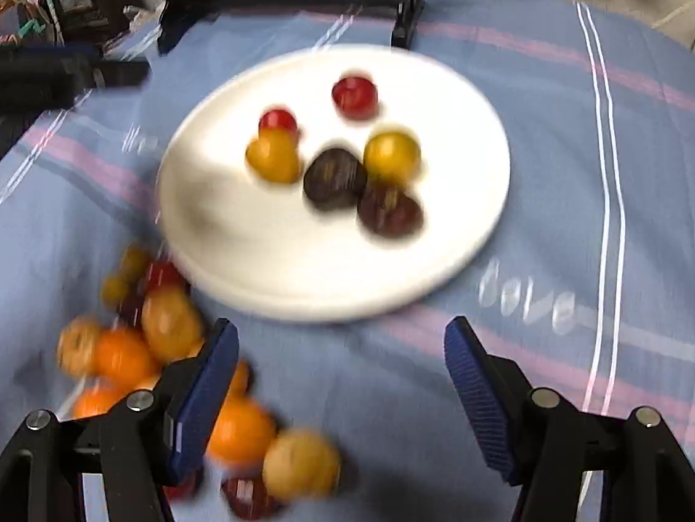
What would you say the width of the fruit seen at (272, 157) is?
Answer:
I'd estimate 3.8 cm.
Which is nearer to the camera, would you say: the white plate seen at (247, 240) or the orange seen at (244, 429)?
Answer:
It looks like the orange is nearer.
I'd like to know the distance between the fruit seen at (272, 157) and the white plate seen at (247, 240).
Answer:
Around 6.0 cm, point to point.
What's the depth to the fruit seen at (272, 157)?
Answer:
Roughly 25.6 cm.
